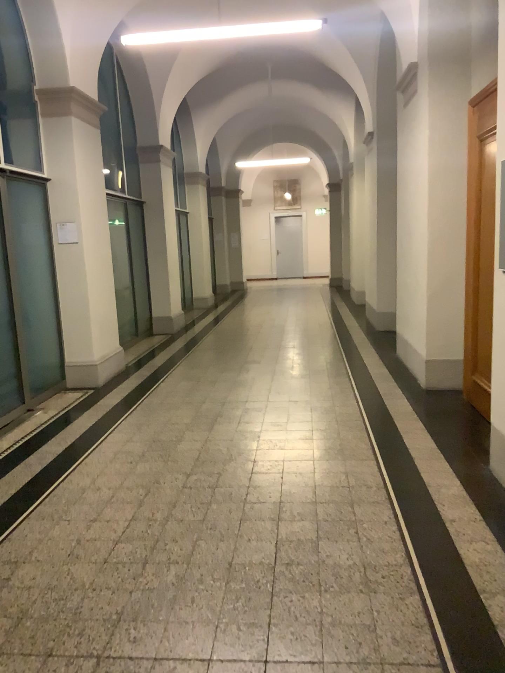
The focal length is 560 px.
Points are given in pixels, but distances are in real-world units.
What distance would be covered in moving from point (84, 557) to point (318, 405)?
2.61 m

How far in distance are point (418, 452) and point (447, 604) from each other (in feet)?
5.18

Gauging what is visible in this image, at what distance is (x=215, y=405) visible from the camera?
4.97 metres

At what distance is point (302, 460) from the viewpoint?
3.72m

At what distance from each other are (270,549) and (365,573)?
0.46 metres

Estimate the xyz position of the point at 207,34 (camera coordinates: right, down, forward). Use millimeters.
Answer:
(-339, -2296, 4375)

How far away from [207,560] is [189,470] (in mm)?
1062

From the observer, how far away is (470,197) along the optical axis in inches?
175

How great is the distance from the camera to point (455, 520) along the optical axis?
2.83 metres

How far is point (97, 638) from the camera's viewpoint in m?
2.13

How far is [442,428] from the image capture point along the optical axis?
13.6ft

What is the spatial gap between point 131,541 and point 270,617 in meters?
0.91

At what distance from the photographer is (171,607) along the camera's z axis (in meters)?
2.29

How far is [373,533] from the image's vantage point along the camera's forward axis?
9.06 feet

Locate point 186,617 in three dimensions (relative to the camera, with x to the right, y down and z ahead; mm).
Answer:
(-255, 1139, 2217)

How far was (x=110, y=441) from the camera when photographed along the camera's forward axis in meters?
4.21

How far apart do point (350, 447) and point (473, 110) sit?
2766 mm

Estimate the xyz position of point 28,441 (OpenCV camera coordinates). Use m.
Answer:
(-1.69, 0.86, 4.27)
